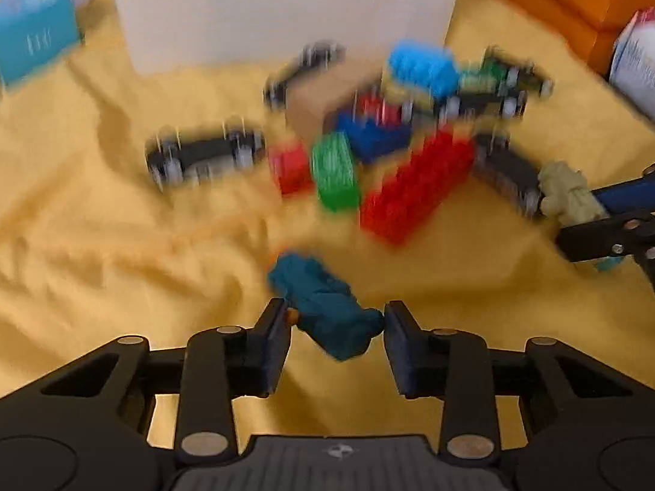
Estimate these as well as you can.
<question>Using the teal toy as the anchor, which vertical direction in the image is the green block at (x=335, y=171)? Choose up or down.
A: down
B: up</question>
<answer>B</answer>
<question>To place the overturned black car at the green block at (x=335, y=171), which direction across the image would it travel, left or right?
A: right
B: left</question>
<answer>A</answer>
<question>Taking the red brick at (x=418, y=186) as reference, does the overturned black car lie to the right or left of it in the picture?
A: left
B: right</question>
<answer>A</answer>
